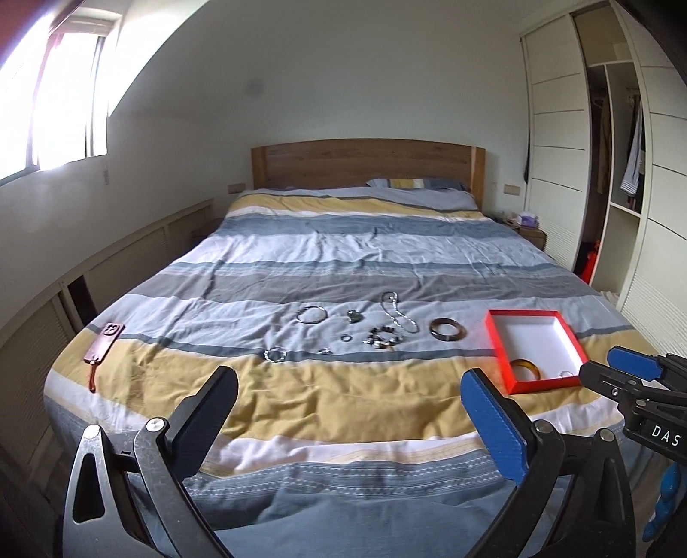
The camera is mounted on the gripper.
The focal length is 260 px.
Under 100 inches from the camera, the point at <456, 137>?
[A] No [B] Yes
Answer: B
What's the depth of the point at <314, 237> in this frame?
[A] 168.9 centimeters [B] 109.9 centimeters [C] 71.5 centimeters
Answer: B
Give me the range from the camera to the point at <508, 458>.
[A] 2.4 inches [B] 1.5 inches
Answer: A
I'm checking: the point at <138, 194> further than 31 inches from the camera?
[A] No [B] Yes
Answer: B
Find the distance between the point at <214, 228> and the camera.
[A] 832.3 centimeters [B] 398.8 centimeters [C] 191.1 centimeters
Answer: C
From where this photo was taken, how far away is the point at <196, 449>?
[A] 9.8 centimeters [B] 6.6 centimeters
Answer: B
